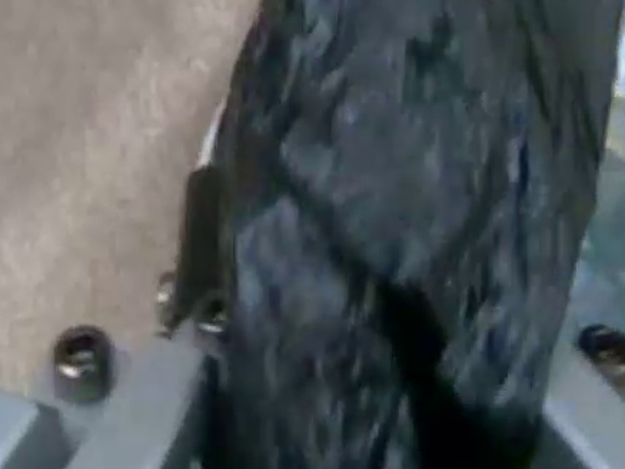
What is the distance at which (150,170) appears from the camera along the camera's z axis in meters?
0.327

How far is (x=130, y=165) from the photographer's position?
32.4cm

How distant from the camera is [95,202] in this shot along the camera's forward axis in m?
0.320

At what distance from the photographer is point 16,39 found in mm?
311

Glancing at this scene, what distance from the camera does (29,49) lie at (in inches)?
12.31
